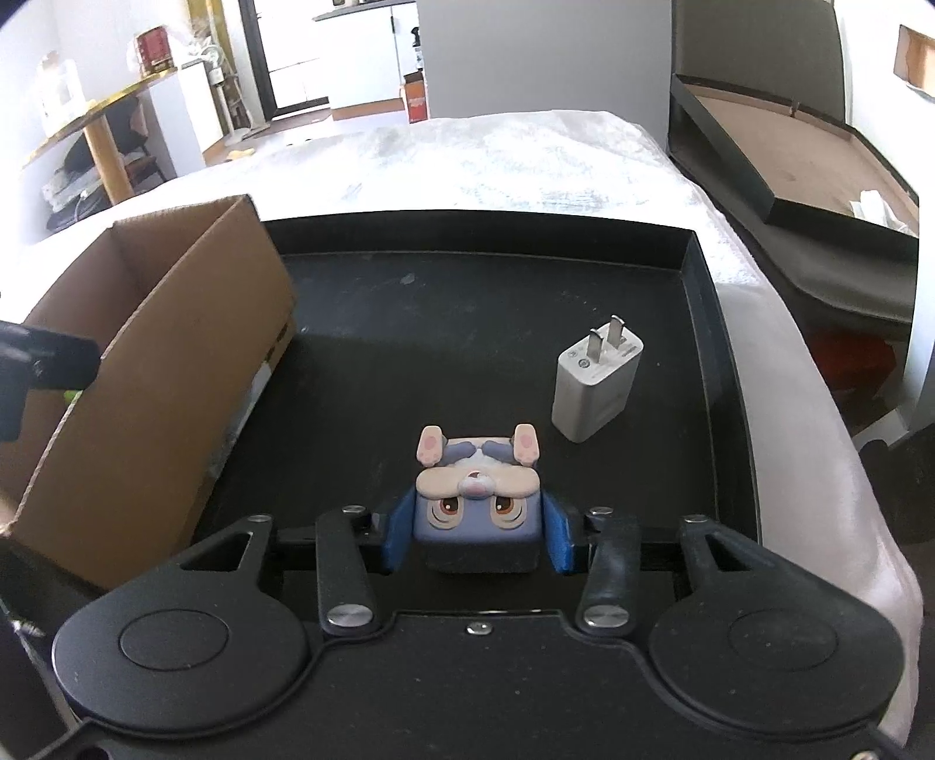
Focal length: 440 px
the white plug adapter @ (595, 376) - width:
4.9cm
